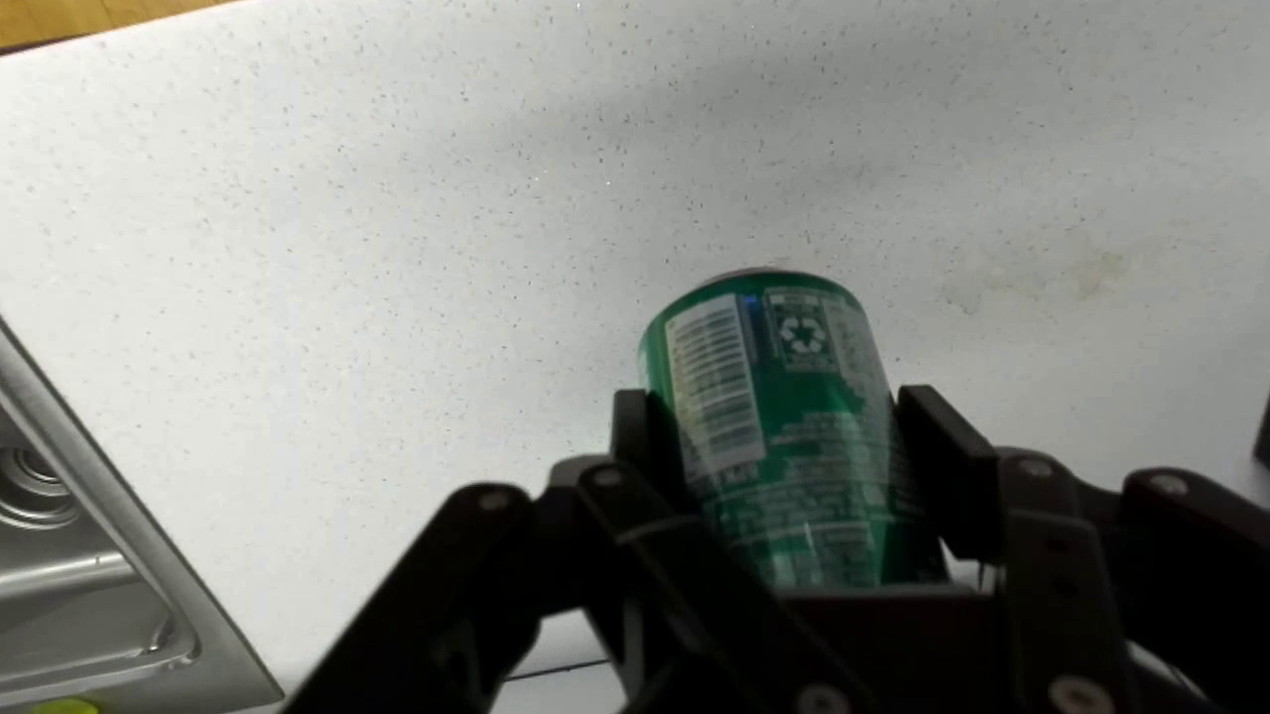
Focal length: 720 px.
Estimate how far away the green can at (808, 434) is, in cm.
14.5
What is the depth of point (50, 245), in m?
0.475
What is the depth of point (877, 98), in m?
0.459
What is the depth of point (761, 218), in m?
0.496
